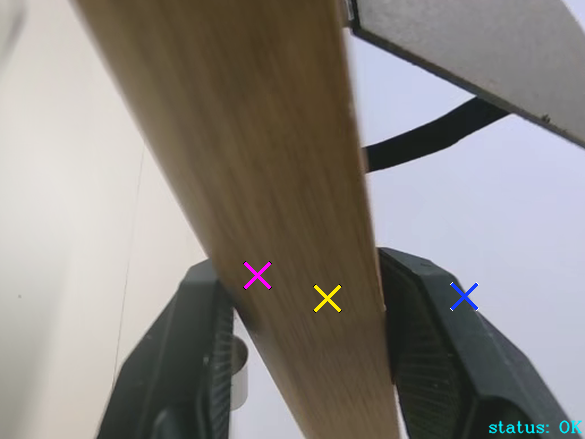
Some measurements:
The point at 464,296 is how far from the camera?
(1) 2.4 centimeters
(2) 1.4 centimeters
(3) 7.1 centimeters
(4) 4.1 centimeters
(3)
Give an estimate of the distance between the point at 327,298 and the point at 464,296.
2.1 centimeters
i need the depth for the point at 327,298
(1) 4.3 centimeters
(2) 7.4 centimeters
(2)
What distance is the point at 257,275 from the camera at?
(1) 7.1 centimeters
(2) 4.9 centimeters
(1)
